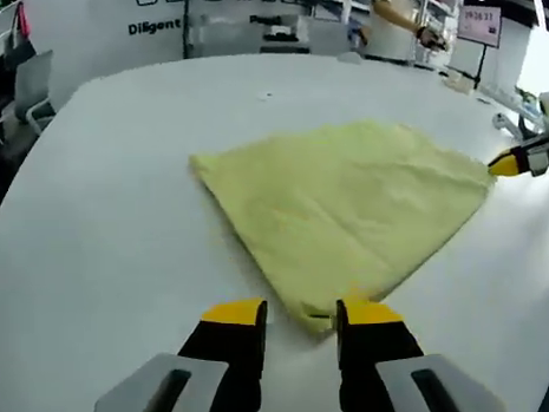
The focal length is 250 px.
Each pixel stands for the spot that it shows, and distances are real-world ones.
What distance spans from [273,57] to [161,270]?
3.152ft

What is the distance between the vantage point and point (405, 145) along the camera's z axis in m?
0.32

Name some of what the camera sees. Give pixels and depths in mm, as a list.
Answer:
- person (398, 8): 1013 mm
- pale yellow garment (345, 197): 224 mm
- white table (91, 227): 180 mm

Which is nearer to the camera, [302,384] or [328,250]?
[302,384]

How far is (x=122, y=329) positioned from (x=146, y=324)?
19 millimetres

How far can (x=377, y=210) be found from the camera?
8.42 inches

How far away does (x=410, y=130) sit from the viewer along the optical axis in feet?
1.24

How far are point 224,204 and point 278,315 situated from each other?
10.2 cm

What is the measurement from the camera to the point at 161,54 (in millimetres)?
1970

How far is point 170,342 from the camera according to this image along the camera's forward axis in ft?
0.40

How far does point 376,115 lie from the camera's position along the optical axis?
0.42 meters

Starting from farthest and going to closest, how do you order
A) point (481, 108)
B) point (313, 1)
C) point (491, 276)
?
point (313, 1)
point (481, 108)
point (491, 276)

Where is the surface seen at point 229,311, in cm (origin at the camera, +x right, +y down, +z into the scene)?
(-2.0, 4.5, 10.0)

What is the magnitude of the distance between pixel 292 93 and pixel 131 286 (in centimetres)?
45.3

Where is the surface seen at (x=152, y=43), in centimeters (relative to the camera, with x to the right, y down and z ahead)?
(-123.2, -153.9, 184.7)

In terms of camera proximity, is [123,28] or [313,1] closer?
[123,28]

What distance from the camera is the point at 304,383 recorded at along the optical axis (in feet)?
0.36

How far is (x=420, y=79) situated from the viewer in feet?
3.12
